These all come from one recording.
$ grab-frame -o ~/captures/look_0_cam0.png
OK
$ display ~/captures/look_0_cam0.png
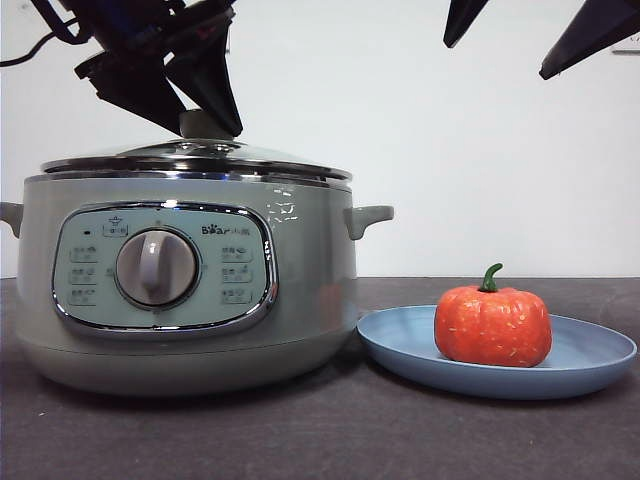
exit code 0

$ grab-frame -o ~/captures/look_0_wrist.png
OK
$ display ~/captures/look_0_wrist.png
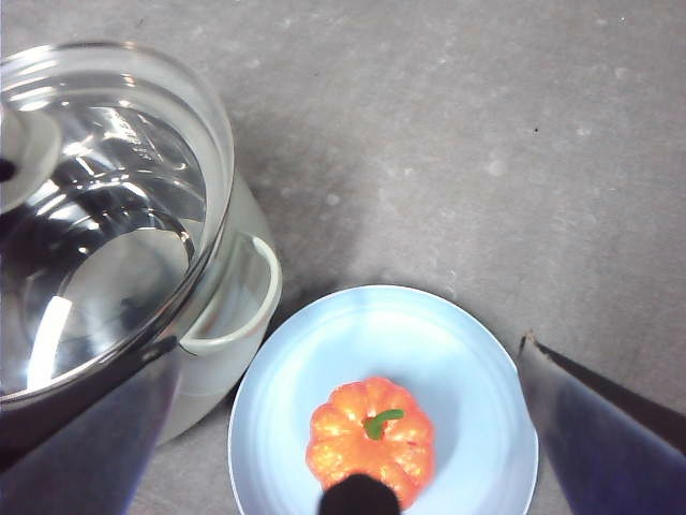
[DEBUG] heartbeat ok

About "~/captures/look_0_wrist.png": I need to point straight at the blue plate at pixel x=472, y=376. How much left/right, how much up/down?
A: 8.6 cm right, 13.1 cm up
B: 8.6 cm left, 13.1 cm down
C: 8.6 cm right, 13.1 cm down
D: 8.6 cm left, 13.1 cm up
C
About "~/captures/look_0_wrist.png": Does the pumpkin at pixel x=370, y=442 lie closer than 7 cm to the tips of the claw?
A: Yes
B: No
B
